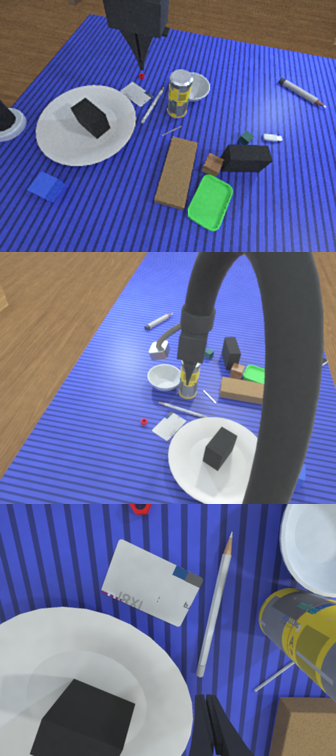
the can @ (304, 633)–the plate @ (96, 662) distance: 19.5 cm.
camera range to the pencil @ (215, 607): 21.7 cm.
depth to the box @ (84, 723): 20.7 cm.
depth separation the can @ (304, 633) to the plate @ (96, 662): 10.1 cm.
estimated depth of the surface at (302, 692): 25.3 cm.
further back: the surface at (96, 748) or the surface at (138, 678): The surface at (138, 678).
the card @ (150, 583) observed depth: 21.9 cm.
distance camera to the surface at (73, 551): 21.2 cm.
